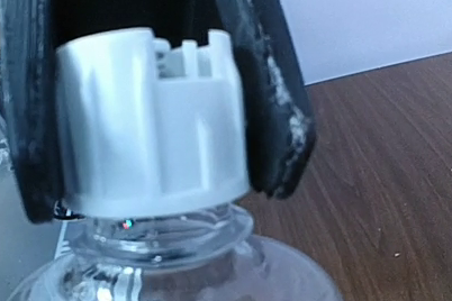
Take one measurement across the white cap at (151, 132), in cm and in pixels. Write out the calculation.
Physical size ≈ 2.6 cm
Edges: (144, 28), (158, 215)
Apparent size = sqrt((158 - 144)^2 + (215 - 28)^2) = 188 px
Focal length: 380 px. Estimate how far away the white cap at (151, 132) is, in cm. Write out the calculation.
Depth = focal length * physical size / apparent size = 380 * 2.6 / 188 = 5.3 cm
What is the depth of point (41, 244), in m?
0.53
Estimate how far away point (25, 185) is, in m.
0.04
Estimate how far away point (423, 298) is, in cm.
29.8
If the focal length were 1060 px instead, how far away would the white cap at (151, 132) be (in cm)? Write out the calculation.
Depth = focal length * physical size / apparent size = 1060 * 2.6 / 188 = 14.7 cm
